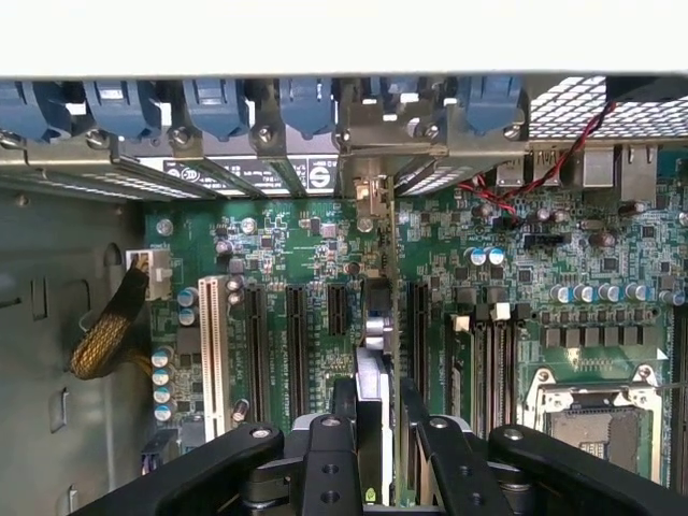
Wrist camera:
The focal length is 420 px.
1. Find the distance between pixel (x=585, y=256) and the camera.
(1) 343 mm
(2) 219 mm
(2) 219 mm
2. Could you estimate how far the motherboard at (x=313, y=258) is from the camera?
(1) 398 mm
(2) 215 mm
(2) 215 mm
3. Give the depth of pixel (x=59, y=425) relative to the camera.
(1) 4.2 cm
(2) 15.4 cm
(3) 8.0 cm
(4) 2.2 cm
(2) 15.4 cm
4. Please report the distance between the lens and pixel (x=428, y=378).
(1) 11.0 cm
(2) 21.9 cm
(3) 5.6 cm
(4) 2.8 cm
(2) 21.9 cm
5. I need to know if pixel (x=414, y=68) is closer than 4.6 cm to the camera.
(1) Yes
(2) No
(2) No
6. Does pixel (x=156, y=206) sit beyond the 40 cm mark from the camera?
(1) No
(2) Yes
(1) No
